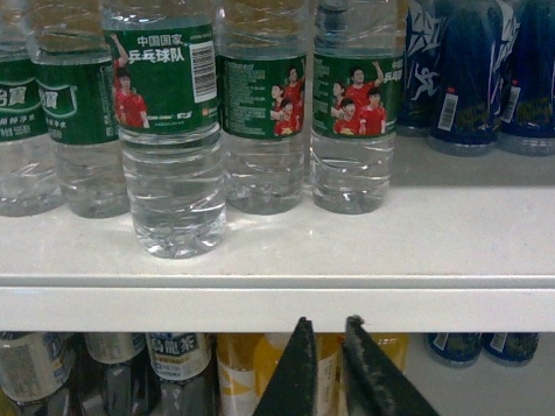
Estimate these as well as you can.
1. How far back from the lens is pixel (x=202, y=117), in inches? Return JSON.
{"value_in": 10.6}
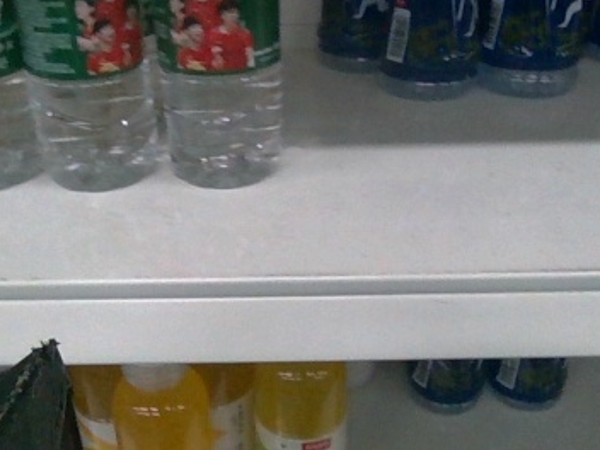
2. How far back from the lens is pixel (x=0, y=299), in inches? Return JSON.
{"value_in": 11.3}
